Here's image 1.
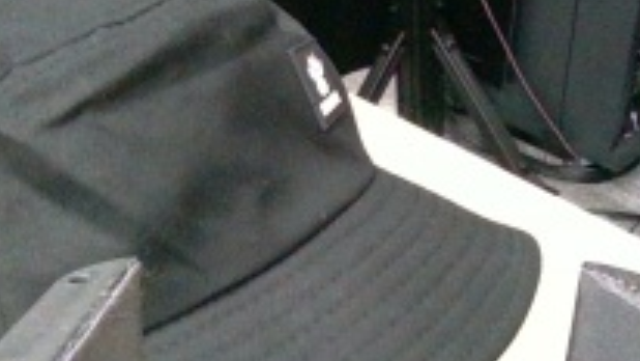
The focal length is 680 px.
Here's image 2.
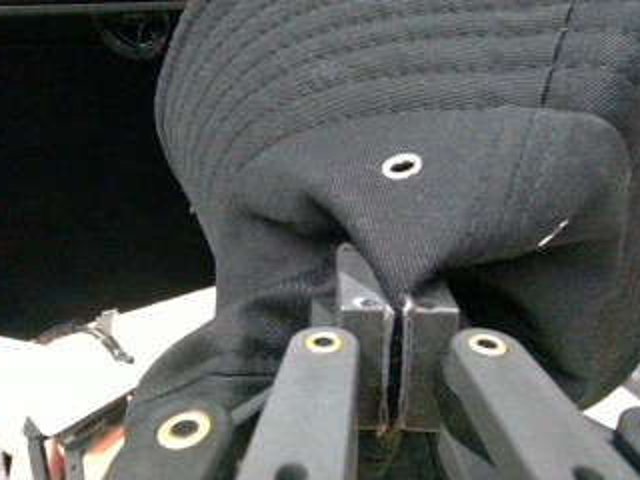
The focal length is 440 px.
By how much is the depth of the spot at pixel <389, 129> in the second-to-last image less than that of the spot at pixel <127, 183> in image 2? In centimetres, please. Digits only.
54.4
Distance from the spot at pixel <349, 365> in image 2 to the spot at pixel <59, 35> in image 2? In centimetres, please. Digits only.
110.0
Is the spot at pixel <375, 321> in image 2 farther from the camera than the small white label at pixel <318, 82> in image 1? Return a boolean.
False
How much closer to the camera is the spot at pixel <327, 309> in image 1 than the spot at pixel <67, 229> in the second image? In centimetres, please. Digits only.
92.7
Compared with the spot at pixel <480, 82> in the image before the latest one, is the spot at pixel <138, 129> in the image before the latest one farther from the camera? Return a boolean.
False
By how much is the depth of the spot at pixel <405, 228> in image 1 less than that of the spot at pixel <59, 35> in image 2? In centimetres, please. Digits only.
68.5
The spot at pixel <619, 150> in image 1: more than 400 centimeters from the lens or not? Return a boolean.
False
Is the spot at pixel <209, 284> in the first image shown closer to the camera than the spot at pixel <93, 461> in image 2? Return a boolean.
True
